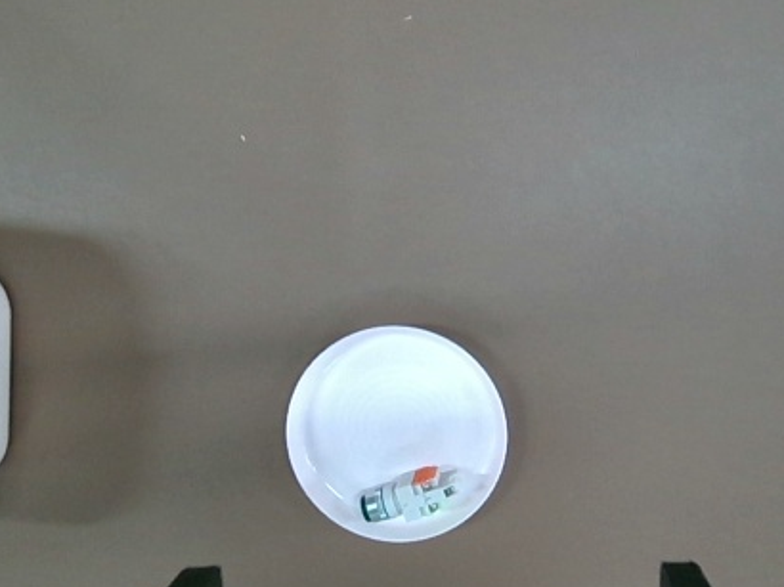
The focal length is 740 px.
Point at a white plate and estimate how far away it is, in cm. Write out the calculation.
Pixel: (392, 402)
Edges: (285, 434), (505, 434)
Apparent size = 505 - 285 = 220 px
Physical size: about 18.4 cm
Depth = focal length * physical size / apparent size = 740 * 18.4 / 220 = 61.9 cm
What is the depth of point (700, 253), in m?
0.61
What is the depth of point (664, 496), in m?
0.63
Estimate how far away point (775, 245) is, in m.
0.60
